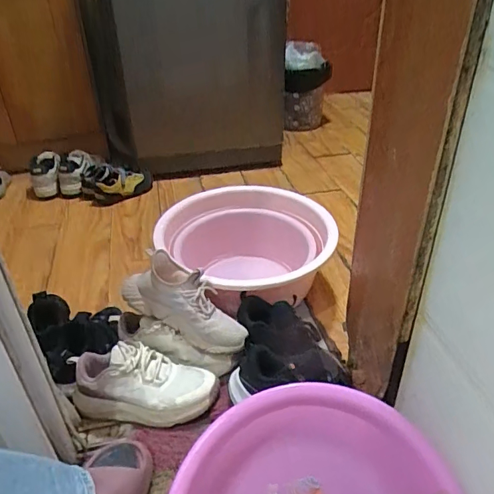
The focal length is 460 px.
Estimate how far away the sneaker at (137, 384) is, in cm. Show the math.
Opposite edges: (75, 373), (218, 392)
Real span parallel to the image plane ≈ 24.7 cm
Span in the image = √((218 - 75)² + (392 - 373)²) = 144 px
Depth = focal length · real span / span in the image = 460 · 24.7 / 144 = 78.9 cm
